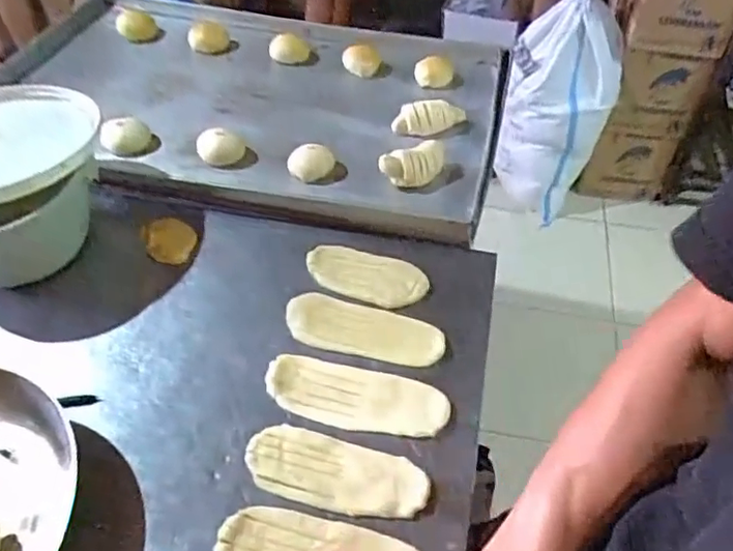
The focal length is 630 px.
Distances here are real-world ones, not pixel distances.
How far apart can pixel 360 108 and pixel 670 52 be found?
1157mm

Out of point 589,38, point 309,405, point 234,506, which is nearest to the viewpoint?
point 234,506

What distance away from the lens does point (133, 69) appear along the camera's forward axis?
0.971 meters

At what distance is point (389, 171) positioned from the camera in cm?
75.3

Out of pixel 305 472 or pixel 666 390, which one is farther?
pixel 305 472

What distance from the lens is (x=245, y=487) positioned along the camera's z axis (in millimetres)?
536

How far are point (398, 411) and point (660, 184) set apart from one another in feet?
5.954

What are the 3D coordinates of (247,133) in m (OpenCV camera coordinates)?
(-0.172, -0.206, 0.905)

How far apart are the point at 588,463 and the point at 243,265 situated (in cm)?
44.0

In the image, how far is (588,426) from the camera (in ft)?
1.350

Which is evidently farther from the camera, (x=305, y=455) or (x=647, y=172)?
(x=647, y=172)

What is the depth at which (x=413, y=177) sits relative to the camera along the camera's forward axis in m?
0.765

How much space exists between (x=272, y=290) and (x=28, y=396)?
25.1cm

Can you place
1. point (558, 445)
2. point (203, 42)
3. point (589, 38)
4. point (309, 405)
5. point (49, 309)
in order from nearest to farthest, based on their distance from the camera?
point (558, 445) → point (309, 405) → point (49, 309) → point (203, 42) → point (589, 38)

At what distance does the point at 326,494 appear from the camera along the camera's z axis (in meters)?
0.529

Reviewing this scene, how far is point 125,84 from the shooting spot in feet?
3.115

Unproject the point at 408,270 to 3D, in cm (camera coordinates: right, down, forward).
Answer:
(4.5, -0.5, 67.8)

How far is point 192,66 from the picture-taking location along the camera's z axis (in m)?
1.002

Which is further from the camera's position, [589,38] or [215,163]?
[589,38]

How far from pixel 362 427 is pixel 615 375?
24.4 cm

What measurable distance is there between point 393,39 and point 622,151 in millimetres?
1221

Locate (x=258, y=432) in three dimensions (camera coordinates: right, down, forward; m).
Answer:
(-0.098, 0.142, 0.565)

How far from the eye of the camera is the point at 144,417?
0.583 m
